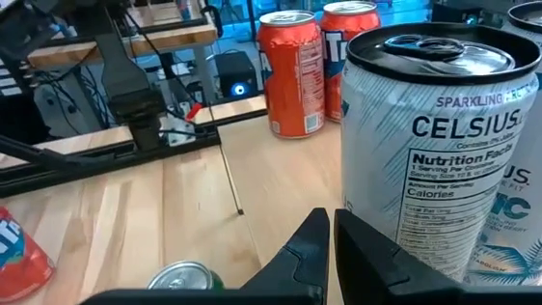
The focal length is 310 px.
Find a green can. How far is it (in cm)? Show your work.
Location: (185, 275)
Endpoints: (157, 275), (217, 275)
Span in the image = 217 - 157 = 60 px
True span ≈ 4.7 cm
Distance from the camera = focal length · true span / span in the image = 310 · 4.7 / 60 = 24.3 cm
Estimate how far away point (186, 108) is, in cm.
73.5
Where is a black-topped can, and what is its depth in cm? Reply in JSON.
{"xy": [440, 85], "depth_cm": 8.3}
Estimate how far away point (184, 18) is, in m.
1.539
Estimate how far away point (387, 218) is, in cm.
11.2
